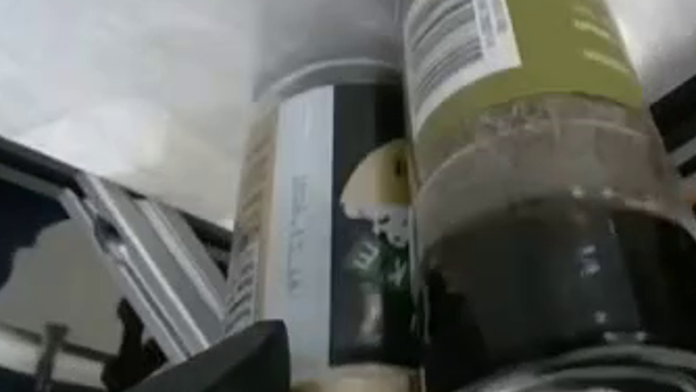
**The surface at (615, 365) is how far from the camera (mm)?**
Around 82 millimetres.

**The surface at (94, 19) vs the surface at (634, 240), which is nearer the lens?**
The surface at (634, 240).

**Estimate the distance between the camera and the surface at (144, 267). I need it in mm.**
Around 213 millimetres.

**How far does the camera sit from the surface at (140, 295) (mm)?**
Around 213 millimetres.

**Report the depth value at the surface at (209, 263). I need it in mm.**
Around 219 millimetres.

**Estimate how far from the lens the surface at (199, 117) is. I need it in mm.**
Around 193 millimetres.

